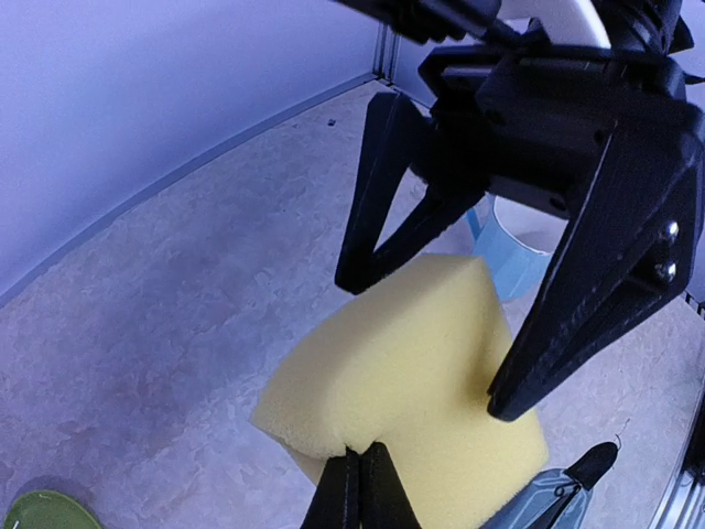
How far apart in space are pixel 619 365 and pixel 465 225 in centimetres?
25.5

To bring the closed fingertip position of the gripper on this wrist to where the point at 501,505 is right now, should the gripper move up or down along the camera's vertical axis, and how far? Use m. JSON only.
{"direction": "down", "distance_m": 0.031}

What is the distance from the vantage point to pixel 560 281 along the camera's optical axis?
7.8cm

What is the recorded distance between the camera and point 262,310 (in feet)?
1.258

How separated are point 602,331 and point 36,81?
0.489 meters

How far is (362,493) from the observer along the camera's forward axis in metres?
0.072

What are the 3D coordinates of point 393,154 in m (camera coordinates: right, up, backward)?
(0.015, 0.042, -0.144)

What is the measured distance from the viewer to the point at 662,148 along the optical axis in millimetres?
64

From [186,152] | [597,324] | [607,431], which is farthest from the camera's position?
[186,152]

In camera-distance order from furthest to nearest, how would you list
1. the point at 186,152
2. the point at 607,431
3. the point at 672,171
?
the point at 186,152 → the point at 607,431 → the point at 672,171

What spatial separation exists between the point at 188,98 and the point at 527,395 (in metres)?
0.518

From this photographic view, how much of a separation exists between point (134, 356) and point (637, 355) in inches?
22.16

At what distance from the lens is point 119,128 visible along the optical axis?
0.401m

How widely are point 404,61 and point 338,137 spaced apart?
26.5 centimetres

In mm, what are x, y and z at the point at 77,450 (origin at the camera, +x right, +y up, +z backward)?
(-267, -179, -280)

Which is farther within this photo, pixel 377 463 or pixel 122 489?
pixel 122 489

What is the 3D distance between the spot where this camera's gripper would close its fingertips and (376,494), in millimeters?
27

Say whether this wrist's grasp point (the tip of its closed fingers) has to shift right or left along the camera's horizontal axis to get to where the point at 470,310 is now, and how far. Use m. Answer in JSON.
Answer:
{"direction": "right", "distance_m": 0.029}

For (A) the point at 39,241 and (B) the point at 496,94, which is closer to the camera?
(B) the point at 496,94

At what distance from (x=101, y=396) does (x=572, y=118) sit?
0.417 meters

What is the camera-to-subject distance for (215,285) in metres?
0.395

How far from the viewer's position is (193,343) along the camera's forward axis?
35.7 centimetres

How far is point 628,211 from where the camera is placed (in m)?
0.068

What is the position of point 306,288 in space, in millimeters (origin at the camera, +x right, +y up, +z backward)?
(-49, -24, -401)

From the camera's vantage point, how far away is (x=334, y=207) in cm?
46.5

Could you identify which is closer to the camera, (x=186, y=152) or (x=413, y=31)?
(x=413, y=31)

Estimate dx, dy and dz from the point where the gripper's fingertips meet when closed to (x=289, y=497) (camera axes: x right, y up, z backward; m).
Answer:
(-0.056, -0.145, -0.191)
